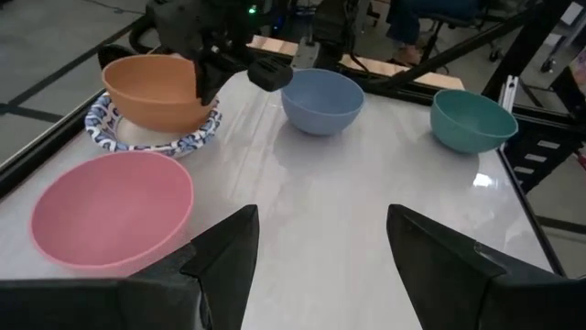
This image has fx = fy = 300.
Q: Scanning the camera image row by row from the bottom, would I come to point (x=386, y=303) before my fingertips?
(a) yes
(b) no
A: a
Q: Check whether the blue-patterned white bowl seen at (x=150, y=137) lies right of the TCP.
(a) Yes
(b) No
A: b
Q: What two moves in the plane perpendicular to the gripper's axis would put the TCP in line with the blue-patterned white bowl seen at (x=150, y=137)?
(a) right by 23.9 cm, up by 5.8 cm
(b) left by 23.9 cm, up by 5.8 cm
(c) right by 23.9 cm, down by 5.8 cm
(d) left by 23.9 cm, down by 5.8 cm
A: d
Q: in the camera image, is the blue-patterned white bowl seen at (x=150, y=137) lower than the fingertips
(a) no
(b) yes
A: a
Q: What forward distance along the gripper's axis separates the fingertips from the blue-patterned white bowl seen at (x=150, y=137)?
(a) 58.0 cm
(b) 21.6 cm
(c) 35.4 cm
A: c
